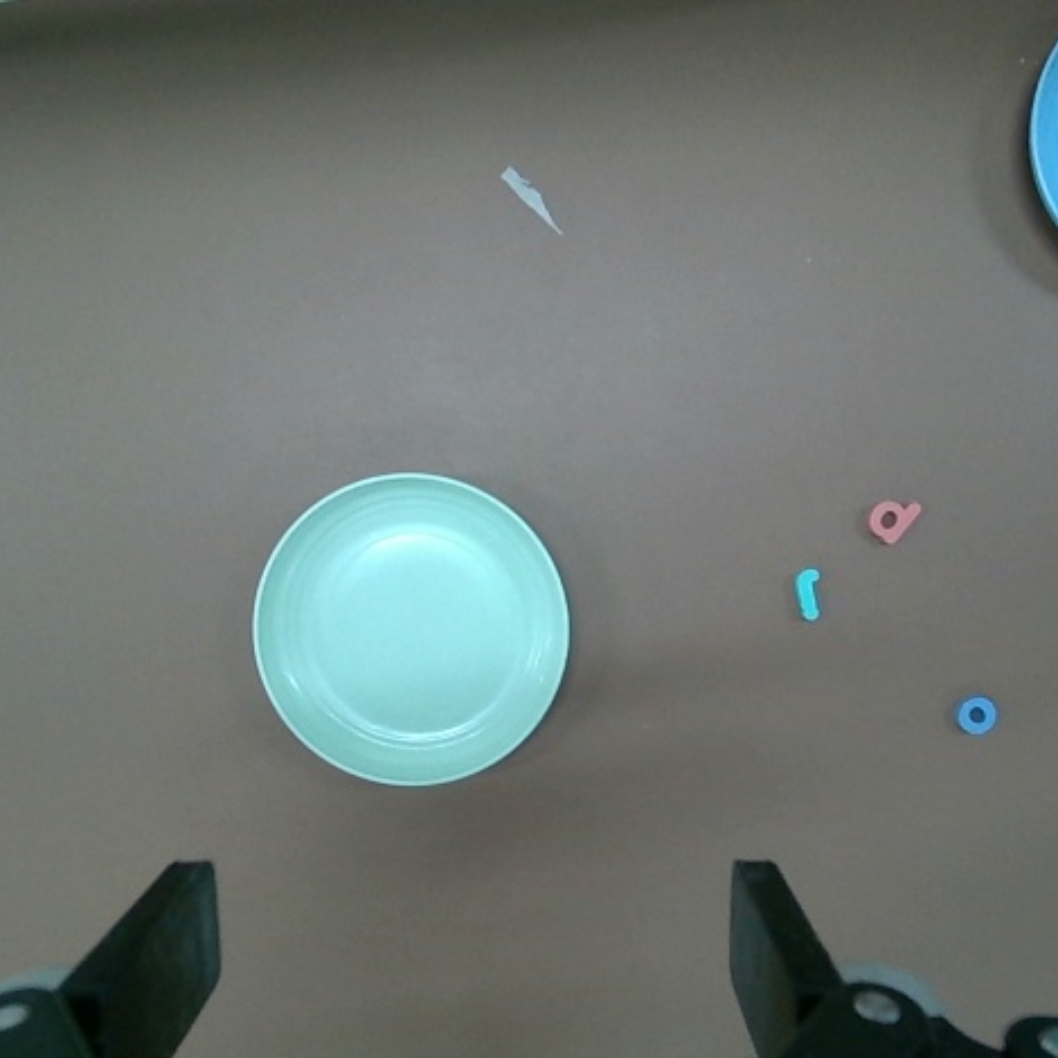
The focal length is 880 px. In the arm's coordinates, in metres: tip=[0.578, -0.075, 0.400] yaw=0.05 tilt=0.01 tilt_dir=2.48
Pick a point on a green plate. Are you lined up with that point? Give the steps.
Green plate: pixel (410, 629)
Where the gripper would land: (519, 595)
Gap right in the picture ≈ -0.070 m
Gap up in the picture ≈ -0.021 m
Picture right, in the arm's axes = (cos(yaw), sin(yaw)) = (cos(0.05), sin(0.05)) = (0.999, 0.050)
Picture up, in the arm's axes = (-sin(yaw), cos(yaw)) = (-0.050, 0.999)
Move = gap right · picture right + gap up · picture up = -0.070 · (0.999, 0.050) + (-0.021) · (-0.050, 0.999) = (-0.069, -0.024) m
Goal = tip + move = (0.578, -0.075) + (-0.069, -0.024) = (0.509, -0.099) m
Length of the move = √((-0.069)² + (-0.024)²) = 0.073 m
Lined up (within 0.02 m)? 0.073 ≥ 0.02, so no
